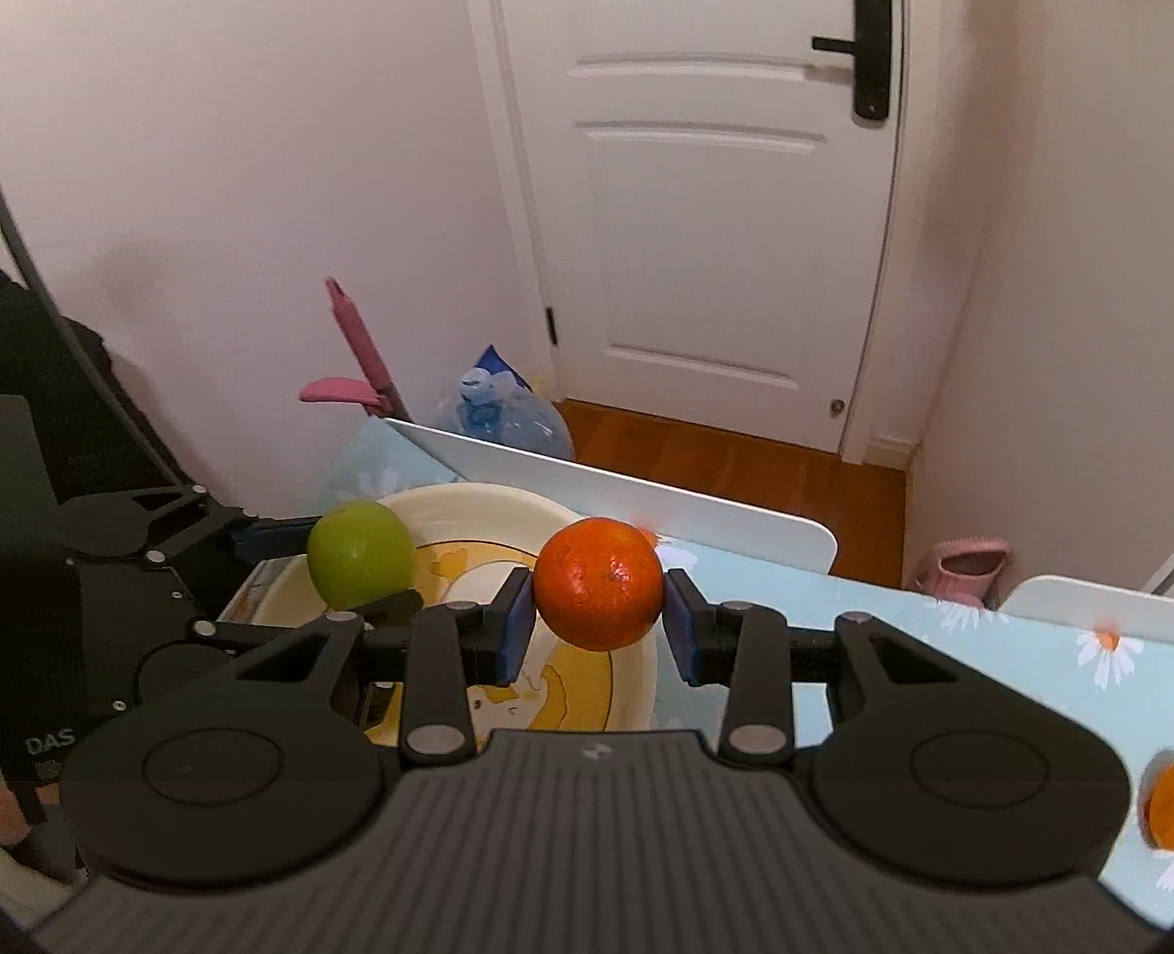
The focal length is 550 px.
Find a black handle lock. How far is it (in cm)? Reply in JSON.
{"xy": [870, 48], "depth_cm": 63.4}
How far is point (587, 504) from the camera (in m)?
0.293
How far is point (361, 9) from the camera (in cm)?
61.2
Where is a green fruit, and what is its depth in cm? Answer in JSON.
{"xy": [360, 551], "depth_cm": 21.3}
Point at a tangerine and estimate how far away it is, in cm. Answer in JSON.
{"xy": [596, 574], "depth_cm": 12.6}
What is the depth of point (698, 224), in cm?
103.5
